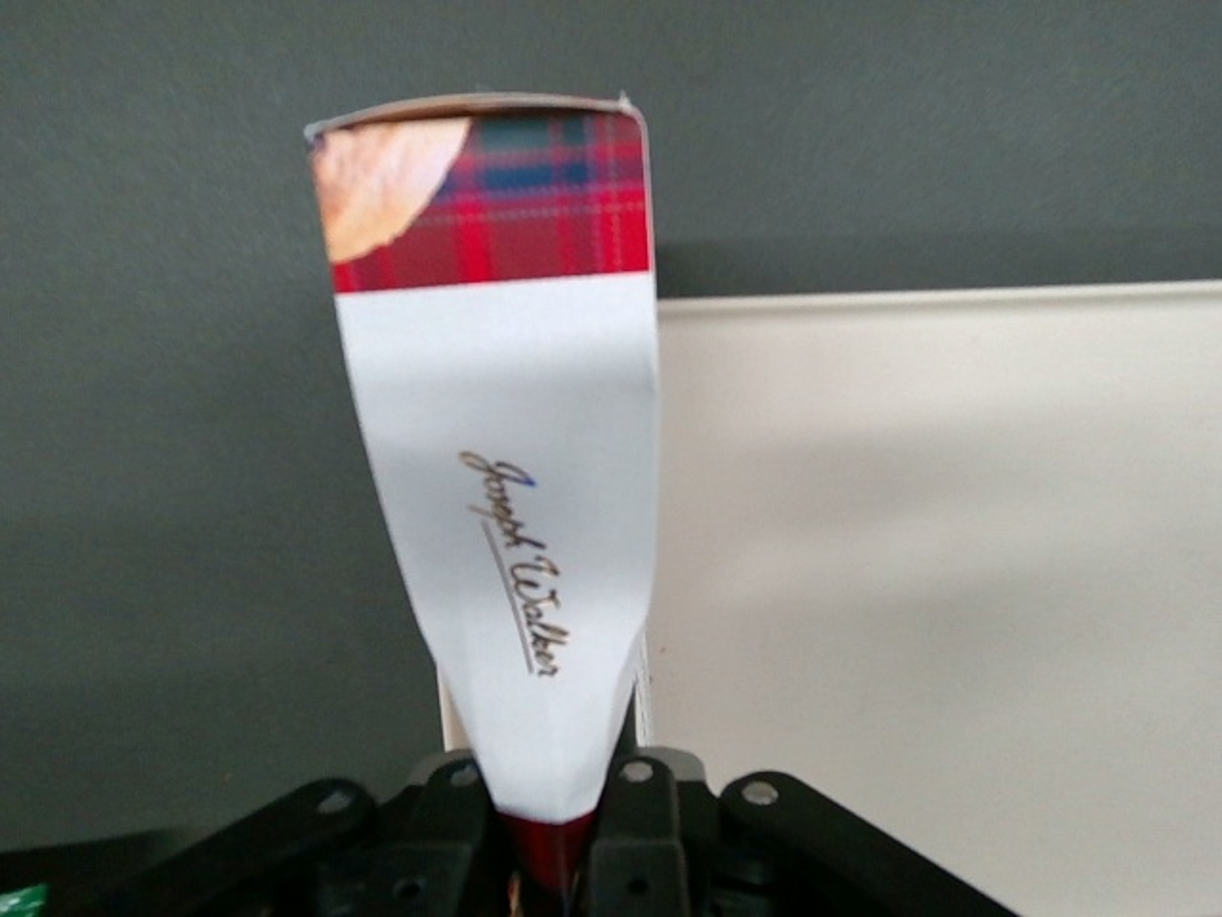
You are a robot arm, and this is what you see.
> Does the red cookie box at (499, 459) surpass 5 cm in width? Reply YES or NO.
NO
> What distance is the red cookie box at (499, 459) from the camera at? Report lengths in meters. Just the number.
0.100
